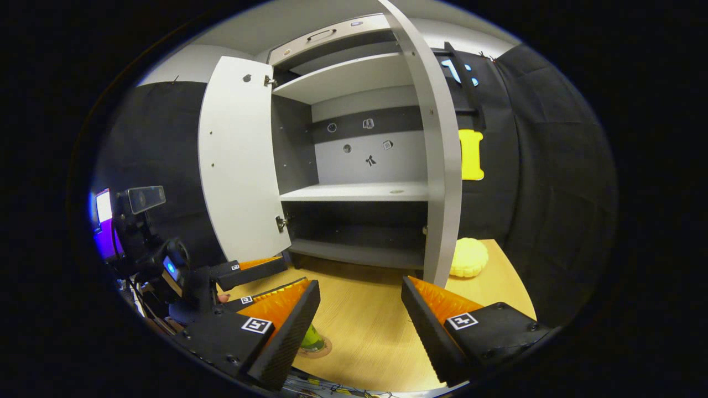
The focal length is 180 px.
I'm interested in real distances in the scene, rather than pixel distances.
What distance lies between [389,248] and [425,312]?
479 millimetres

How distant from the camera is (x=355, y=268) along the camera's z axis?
62.3cm

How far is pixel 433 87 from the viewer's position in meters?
0.106

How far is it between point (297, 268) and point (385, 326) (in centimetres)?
44.5

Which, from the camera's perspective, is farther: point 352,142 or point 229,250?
point 352,142

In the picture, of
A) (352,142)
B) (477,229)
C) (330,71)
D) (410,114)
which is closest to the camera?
(330,71)

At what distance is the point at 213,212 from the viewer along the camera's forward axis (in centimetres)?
33.8

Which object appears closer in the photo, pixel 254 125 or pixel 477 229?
pixel 254 125

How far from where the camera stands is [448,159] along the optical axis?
0.395ft

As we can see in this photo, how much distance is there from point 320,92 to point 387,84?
26.0 centimetres

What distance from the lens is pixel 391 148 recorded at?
61.0 centimetres

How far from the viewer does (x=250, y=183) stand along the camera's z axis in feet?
1.469

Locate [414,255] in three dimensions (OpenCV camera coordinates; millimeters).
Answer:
(179, 176, 490)

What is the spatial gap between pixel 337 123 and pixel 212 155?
505mm

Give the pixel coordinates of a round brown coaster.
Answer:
(324, 349)

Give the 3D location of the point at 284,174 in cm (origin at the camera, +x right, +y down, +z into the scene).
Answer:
(-24.8, -11.3, 57.7)

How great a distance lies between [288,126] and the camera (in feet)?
1.887

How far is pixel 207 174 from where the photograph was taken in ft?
1.027

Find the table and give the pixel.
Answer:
[365, 331]
